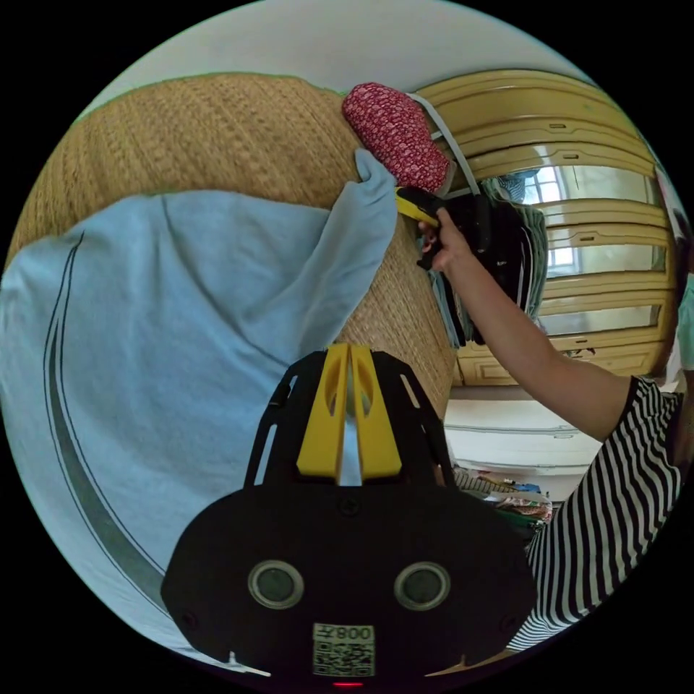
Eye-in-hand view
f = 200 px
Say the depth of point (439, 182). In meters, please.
Around 0.348 m

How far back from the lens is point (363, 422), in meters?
Around 0.078 m

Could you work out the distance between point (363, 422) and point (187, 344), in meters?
Around 0.137 m

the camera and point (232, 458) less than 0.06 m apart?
No

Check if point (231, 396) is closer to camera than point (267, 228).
Yes

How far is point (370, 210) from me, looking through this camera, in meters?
Around 0.276 m

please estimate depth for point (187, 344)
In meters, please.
Around 0.122 m

